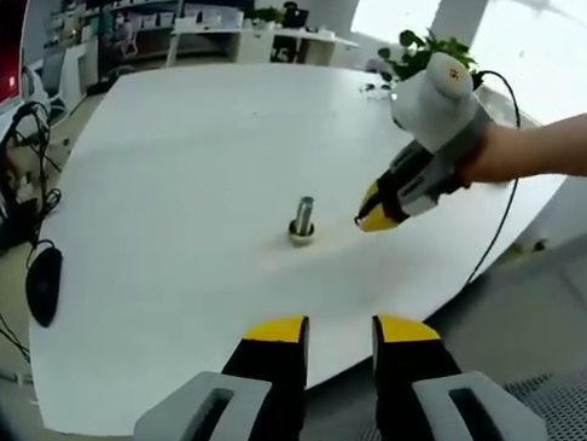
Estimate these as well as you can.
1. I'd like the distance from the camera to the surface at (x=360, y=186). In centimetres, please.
45.7 centimetres or so.
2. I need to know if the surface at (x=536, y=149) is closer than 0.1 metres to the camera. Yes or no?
No.
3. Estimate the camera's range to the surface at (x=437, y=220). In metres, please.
Close to 0.420 metres.
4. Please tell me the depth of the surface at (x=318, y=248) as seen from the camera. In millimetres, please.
Maybe 346 millimetres.
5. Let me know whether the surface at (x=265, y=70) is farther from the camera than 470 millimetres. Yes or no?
Yes.
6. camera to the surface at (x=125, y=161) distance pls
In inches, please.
It's roughly 16.5 inches from the lens.
